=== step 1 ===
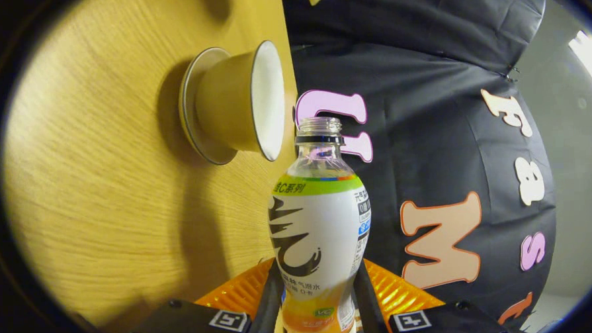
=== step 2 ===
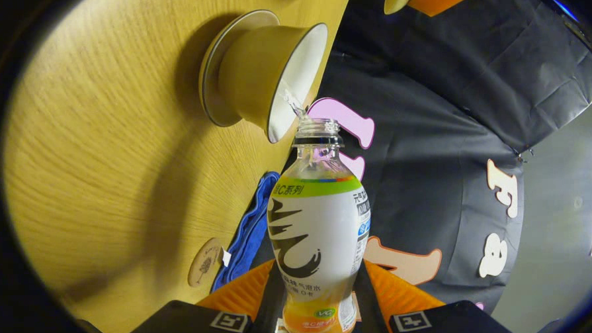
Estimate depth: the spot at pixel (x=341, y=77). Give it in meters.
0.839
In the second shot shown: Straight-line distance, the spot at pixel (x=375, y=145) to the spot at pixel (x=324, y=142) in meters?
0.722
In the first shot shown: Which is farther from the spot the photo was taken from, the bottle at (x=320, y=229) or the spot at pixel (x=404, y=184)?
spot at pixel (x=404, y=184)
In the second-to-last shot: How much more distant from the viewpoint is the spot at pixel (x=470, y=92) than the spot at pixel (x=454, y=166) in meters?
0.095
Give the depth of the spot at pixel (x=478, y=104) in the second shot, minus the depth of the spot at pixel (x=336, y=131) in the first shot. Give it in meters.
0.644
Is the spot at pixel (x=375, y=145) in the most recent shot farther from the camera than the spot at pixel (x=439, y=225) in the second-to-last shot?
Yes
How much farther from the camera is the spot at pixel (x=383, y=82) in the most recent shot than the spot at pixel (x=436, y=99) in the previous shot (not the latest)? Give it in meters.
0.127
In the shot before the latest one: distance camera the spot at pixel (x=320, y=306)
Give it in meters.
0.099
